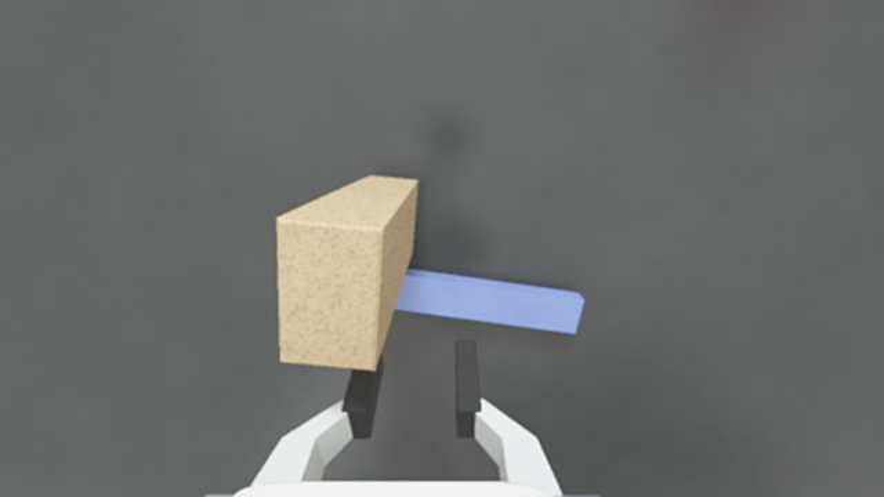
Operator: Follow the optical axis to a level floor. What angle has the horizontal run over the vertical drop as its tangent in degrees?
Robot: approximately 16 deg
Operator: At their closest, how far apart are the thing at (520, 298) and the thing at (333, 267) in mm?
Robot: approximately 9 mm
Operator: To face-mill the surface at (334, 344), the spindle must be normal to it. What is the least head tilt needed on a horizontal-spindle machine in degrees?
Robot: approximately 90 deg
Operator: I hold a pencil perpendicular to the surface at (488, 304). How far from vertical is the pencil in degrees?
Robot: approximately 0 deg
